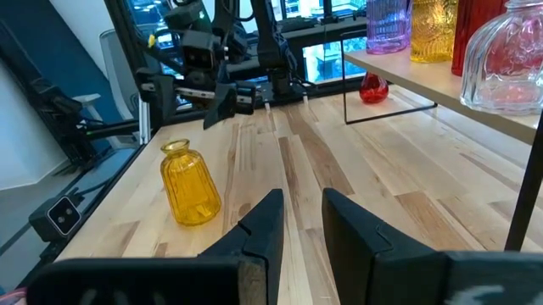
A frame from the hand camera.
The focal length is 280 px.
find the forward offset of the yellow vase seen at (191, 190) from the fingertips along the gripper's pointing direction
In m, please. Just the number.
0.217

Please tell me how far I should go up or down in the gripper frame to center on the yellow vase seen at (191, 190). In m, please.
0.112 down

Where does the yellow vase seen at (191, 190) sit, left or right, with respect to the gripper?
left

